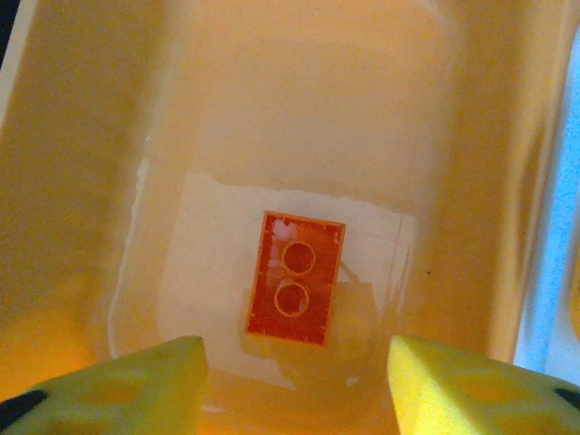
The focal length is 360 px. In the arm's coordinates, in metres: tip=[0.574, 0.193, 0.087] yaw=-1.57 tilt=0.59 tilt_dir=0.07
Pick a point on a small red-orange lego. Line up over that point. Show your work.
Small red-orange lego: at (299, 254)
Where the gripper would land: (301, 327)
Offset right in the image ~ 0.000 m
Offset up in the image ~ 0.027 m
Image right, in the arm's axes = (cos(yaw), sin(yaw)) = (cos(-1.57), sin(-1.57)) = (0.001, -1.000)
Image up, in the arm's axes = (-sin(yaw), cos(yaw)) = (1.000, 0.001)
Move = offset right * image right + offset up * image up = 0.000 * (0.001, -1.000) + 0.027 * (1.000, 0.001) = (0.027, 0.000) m
Target = tip + move = (0.574, 0.193) + (0.027, 0.000) = (0.601, 0.193) m
Length of the move = sqrt(0.027**2 + 0.000**2) = 0.027 m
Lined up already (within 0.02 m)? 0.027 >= 0.02, so no
